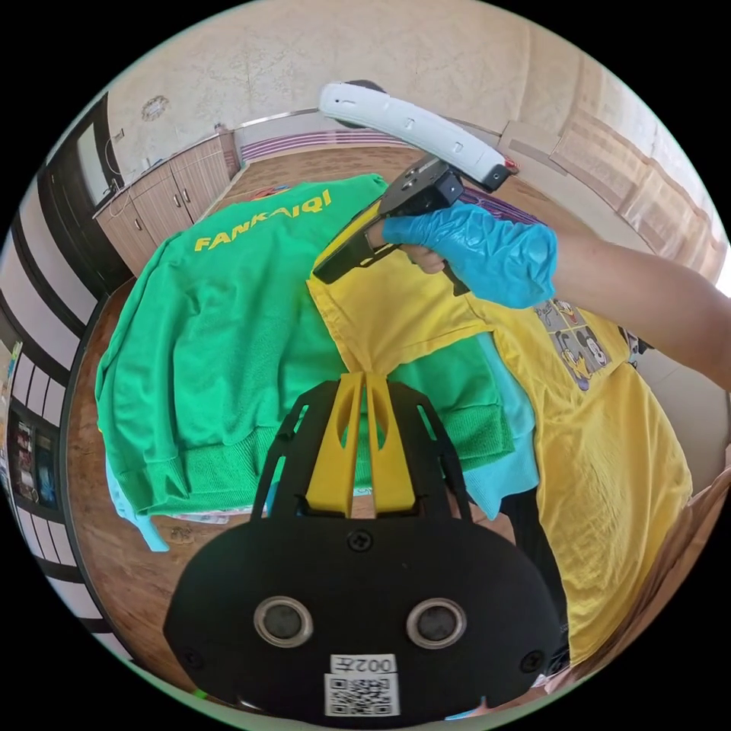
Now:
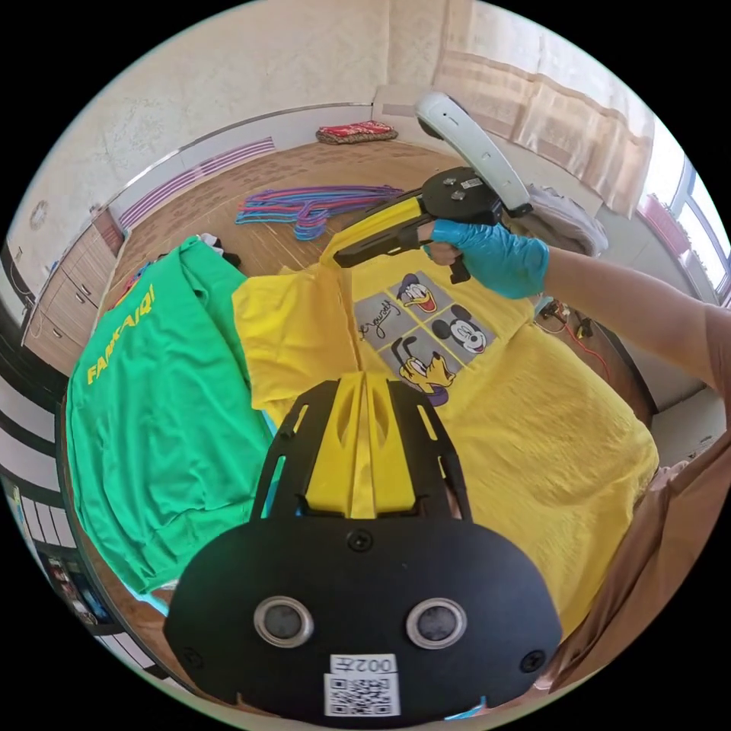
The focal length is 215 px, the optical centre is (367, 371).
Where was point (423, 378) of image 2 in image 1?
[575, 366]
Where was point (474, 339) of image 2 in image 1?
[600, 356]
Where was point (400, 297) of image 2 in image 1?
[555, 303]
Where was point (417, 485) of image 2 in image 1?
on the gripper
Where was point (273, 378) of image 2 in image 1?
[490, 311]
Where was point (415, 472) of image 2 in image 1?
on the gripper
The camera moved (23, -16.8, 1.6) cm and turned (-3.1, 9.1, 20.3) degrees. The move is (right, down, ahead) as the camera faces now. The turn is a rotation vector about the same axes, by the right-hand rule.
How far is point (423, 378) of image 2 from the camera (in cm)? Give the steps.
Same point in image 1: (575, 366)
Lens distortion: too large to triangulate
Estimated depth ~ 33.8 cm
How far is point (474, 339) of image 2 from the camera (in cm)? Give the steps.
Same point in image 1: (600, 356)
Lens distortion: too large to triangulate
Estimated depth ~ 36.9 cm
